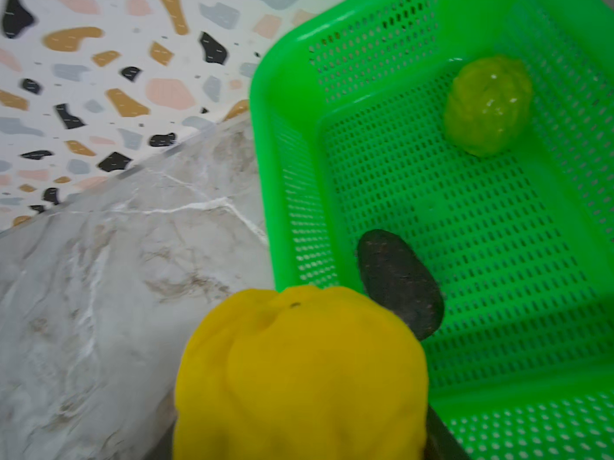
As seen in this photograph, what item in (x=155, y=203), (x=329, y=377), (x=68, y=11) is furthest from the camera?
(x=155, y=203)

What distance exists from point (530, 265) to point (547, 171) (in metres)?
0.080

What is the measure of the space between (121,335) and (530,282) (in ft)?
1.464

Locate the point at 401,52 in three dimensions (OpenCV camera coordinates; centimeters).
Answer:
(10.2, -18.0, 31.0)

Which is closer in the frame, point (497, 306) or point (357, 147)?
point (497, 306)

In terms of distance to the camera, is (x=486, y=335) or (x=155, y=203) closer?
(x=486, y=335)

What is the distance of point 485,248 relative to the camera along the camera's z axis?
0.256 metres

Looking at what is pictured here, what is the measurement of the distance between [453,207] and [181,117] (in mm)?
398

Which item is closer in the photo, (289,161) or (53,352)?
(289,161)

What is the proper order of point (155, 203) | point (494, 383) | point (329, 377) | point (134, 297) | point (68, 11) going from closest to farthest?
point (329, 377) < point (494, 383) < point (68, 11) < point (134, 297) < point (155, 203)

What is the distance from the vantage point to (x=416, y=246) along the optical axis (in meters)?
0.277

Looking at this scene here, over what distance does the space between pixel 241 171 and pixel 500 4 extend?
0.315 metres

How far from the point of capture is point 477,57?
301 mm

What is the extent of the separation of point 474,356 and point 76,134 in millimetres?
566

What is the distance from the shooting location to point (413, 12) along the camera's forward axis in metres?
0.284

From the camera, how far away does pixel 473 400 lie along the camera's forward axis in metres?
0.229

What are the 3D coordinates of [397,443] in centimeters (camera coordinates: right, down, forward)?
(1.9, 4.2, 6.4)

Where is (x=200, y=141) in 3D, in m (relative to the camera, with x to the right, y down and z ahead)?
(-0.161, -0.127, 0.440)

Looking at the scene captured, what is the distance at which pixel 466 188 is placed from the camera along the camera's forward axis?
10.91 inches

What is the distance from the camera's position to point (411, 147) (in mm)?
306

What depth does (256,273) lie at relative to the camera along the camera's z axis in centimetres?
33.4

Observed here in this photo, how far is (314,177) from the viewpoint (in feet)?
1.048

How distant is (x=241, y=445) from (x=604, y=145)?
28.0 centimetres
